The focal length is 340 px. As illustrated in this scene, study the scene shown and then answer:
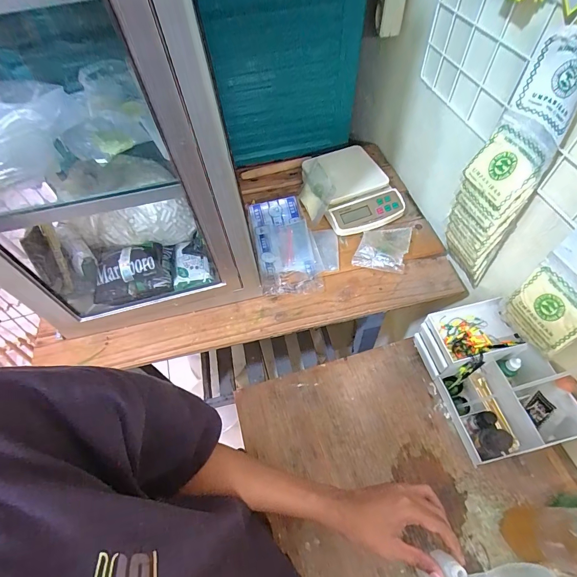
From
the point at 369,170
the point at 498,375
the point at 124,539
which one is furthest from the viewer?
the point at 369,170

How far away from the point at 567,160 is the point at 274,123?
22.75 inches

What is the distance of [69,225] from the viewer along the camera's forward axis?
1.954 feet

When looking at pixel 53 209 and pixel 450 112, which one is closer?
pixel 53 209

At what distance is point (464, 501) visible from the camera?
0.515 m

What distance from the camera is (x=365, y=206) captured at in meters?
0.685

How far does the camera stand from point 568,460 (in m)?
0.536

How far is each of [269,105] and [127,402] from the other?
2.352ft

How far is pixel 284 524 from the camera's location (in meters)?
0.500

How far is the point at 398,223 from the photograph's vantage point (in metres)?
0.694

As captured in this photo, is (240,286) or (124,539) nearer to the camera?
(124,539)

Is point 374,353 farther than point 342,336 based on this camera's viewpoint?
No

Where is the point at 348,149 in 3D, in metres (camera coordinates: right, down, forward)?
(0.132, -0.308, 0.748)

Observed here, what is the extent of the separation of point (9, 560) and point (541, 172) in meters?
0.585

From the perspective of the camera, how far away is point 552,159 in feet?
1.351

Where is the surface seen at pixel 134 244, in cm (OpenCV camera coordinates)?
(-27.0, -7.7, 59.3)

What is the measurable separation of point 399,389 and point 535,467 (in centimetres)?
22.4

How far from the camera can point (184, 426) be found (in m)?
0.339

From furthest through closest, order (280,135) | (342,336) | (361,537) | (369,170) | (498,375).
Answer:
(342,336) > (280,135) > (369,170) > (498,375) > (361,537)

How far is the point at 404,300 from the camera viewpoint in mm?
615

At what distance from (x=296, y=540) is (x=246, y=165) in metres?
0.761

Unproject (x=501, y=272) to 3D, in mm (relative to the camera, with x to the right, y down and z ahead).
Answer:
(364, -27, 579)

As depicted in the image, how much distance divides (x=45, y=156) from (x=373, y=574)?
74.8 centimetres
